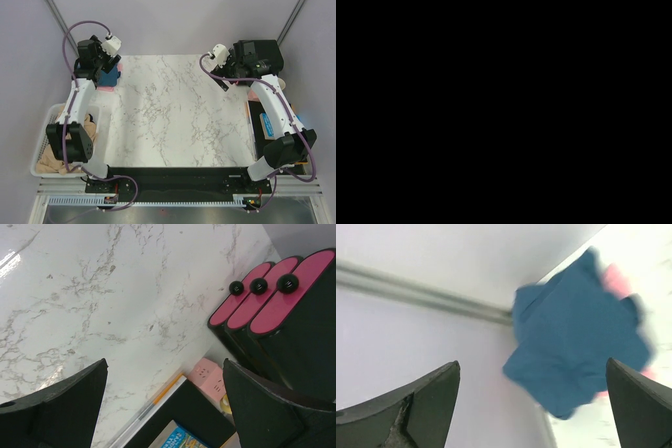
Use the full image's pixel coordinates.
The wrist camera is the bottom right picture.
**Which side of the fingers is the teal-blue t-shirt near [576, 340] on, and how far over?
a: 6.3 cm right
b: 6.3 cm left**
a: 6.3 cm right

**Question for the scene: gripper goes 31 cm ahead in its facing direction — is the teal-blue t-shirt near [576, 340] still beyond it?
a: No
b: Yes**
a: No

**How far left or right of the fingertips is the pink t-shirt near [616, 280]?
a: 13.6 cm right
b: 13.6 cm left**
a: 13.6 cm right

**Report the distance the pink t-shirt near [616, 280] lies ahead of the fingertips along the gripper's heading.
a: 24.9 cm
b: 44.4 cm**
a: 24.9 cm

